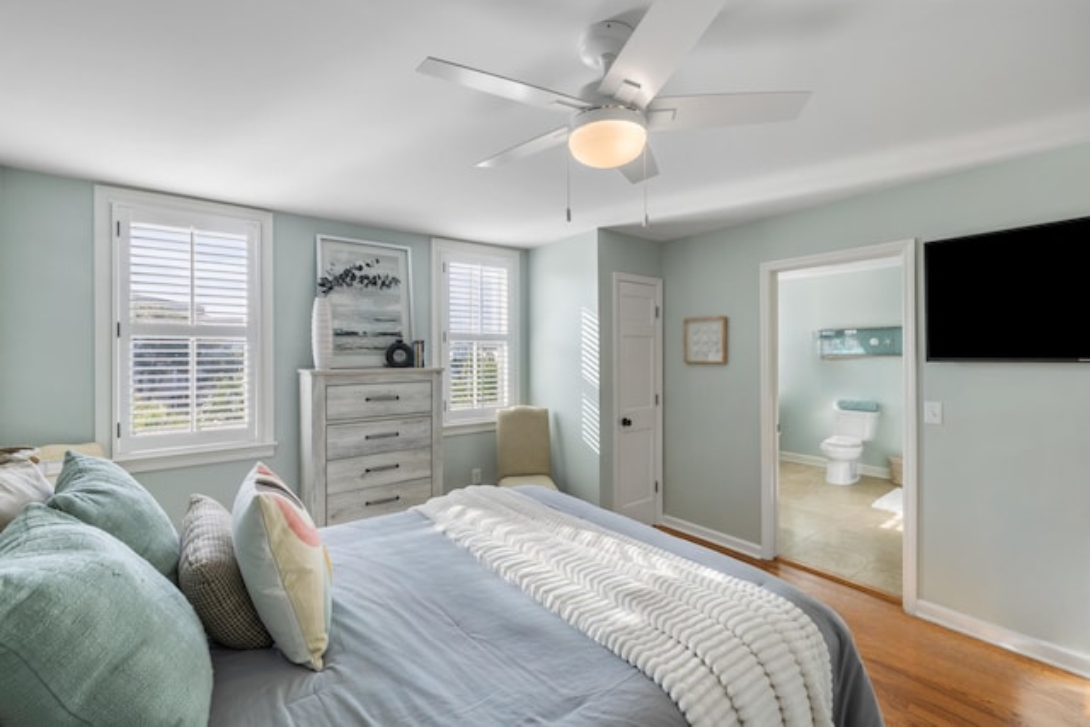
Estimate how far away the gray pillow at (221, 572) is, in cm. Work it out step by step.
Edges: (191, 496), (242, 650)
Actual size ~ 39.0 cm
Apparent size = sqrt((242 - 191)**2 + (650 - 496)**2) = 162 px
Focal length ~ 500 px
Depth = focal length * actual size / apparent size = 500 * 39.0 / 162 = 120.4 cm
